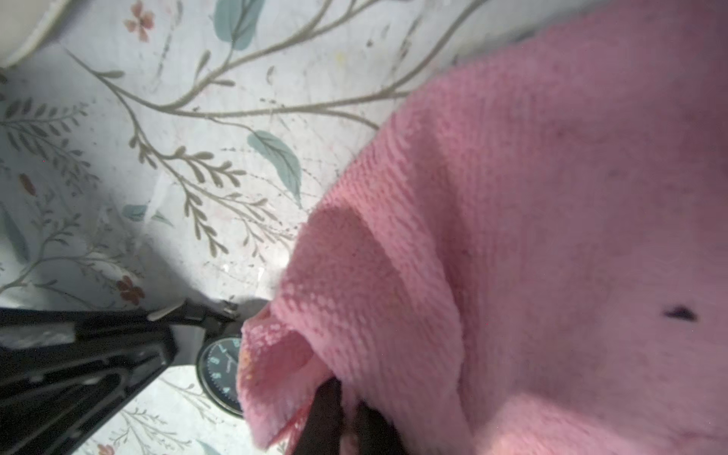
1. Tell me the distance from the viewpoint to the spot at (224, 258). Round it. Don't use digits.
ten centimetres
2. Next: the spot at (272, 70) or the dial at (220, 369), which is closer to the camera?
the spot at (272, 70)
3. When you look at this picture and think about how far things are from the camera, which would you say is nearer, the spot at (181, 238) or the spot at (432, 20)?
the spot at (432, 20)
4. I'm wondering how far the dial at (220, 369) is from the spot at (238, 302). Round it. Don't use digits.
three centimetres
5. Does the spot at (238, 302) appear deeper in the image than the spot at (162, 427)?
nope
